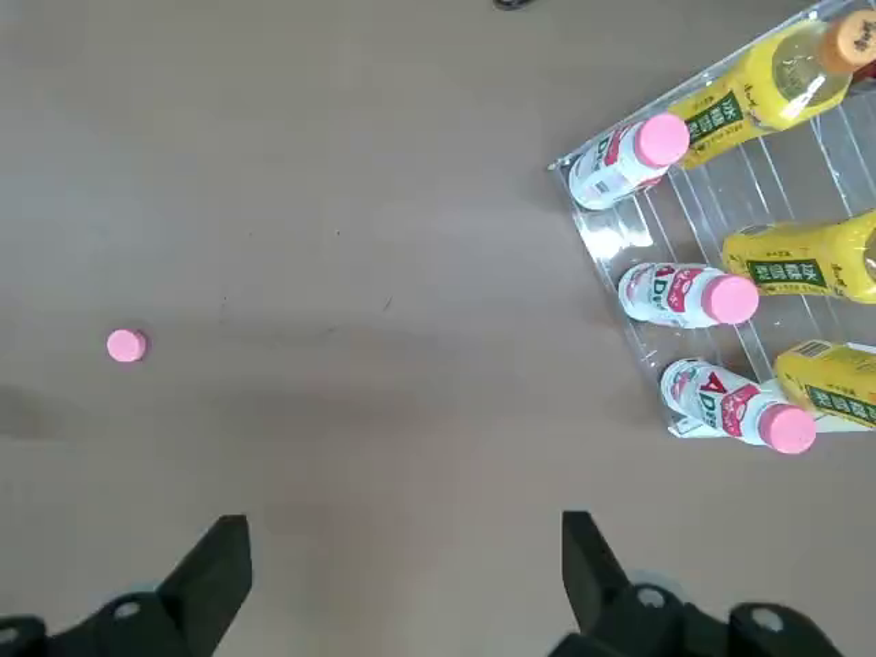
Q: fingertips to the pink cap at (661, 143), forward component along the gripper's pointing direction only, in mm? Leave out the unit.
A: 269
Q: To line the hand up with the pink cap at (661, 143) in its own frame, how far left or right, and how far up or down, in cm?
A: right 17.7, up 16.8
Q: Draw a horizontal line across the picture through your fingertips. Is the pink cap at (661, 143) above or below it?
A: above
